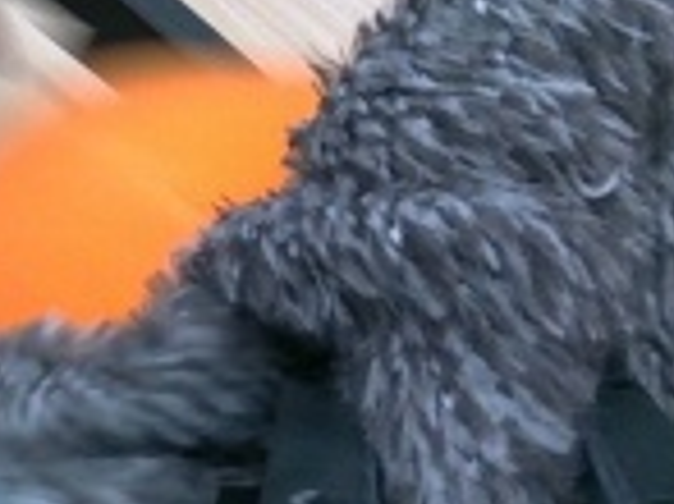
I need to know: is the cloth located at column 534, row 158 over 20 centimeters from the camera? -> No
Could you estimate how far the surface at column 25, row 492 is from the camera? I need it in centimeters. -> Around 9.6 centimeters.
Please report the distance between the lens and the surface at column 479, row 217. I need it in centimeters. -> Maybe 8.8 centimeters.
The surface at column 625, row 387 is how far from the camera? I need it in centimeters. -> Around 9.2 centimeters.
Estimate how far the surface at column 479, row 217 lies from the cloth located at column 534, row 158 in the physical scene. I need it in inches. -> About 0.3 inches apart.
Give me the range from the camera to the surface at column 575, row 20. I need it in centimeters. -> The surface at column 575, row 20 sits about 9.4 centimeters away.
